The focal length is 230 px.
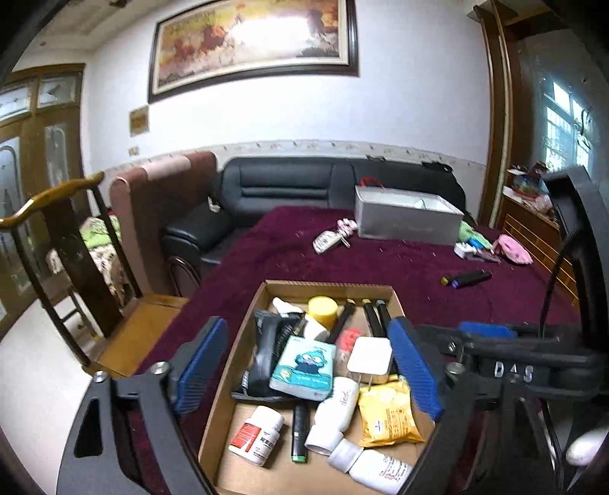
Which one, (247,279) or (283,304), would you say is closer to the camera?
(283,304)

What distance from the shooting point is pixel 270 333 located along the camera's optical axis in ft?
0.771

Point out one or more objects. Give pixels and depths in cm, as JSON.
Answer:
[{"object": "box", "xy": [244, 331], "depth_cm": 25.6}]

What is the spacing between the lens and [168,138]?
5.292 feet

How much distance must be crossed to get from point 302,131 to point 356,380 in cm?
170.1

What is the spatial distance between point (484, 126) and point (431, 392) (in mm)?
2179

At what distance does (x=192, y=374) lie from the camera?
0.071 metres

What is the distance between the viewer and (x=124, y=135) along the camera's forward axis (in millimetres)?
1588

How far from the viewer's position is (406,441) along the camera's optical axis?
0.149 metres

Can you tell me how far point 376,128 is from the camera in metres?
1.469

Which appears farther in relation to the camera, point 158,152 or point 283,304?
point 158,152

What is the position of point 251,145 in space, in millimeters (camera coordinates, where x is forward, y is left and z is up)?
(1625, 419, 870)

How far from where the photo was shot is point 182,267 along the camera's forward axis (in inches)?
47.94

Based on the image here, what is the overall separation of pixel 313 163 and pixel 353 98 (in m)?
0.608

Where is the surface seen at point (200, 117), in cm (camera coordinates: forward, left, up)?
(152.4, 85.8, 115.5)

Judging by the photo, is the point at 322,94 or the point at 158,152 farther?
the point at 158,152

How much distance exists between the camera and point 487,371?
7.1 cm

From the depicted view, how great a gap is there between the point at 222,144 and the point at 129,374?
172.6 cm
